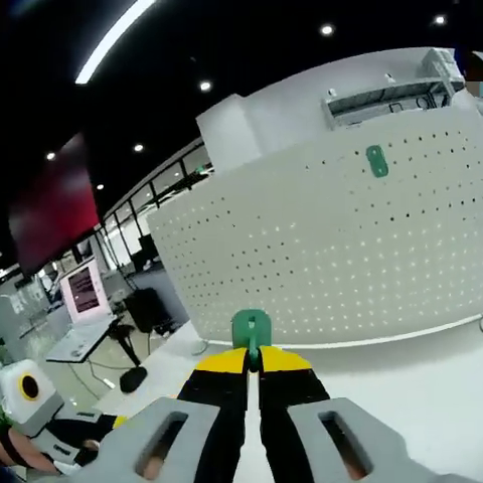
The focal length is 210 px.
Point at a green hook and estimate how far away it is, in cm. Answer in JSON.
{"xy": [252, 330], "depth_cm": 12.6}
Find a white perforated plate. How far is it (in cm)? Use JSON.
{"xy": [330, 252], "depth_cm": 31.6}
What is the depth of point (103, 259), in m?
4.876
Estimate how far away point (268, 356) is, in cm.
9.4
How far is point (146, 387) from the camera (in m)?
0.399
